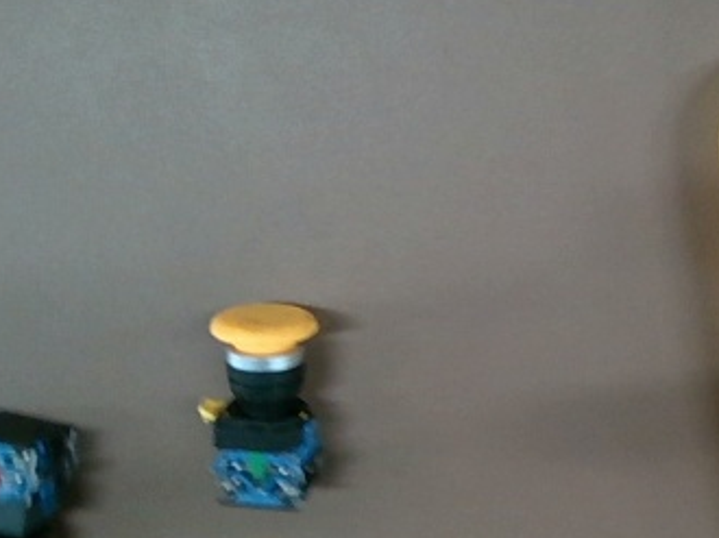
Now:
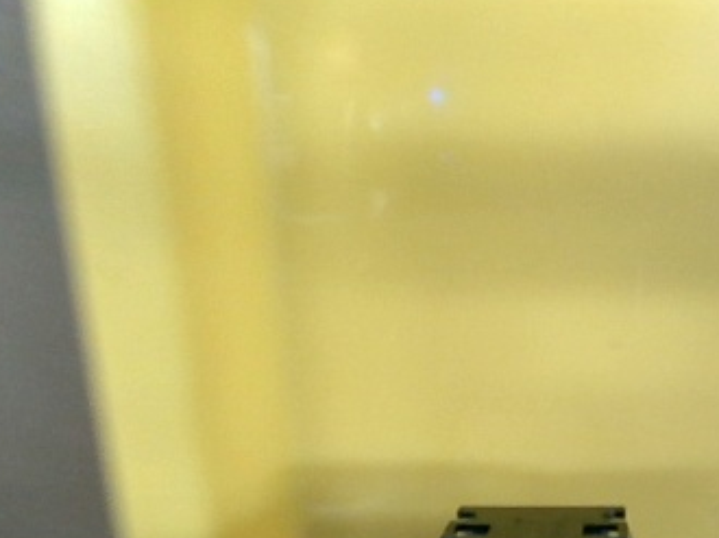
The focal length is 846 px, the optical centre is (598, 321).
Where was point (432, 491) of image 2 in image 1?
out of view
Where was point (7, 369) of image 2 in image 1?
[671, 313]
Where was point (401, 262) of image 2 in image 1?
out of view
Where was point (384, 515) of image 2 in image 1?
out of view
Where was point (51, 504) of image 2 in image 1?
[691, 379]
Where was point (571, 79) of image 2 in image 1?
out of view
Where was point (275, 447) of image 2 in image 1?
out of view
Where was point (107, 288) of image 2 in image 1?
out of view
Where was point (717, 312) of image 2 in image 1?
out of view
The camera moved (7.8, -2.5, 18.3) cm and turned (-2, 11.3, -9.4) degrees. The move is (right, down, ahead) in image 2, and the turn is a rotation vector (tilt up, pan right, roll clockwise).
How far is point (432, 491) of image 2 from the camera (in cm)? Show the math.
In image 1: out of view, so can't triangulate
Estimated depth: about 18.6 cm
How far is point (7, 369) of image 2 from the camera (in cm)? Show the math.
In image 1: (671, 313)
Lens distortion: too large to triangulate
Estimated depth: about 16.2 cm
